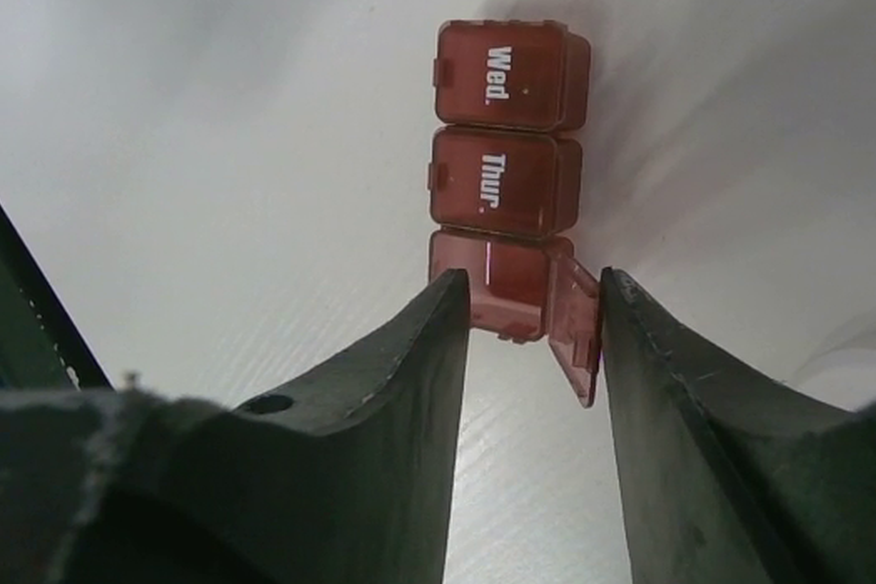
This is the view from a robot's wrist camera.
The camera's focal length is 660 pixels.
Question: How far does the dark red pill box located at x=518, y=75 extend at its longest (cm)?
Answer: 4.2 cm

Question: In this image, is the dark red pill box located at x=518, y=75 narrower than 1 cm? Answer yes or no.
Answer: no

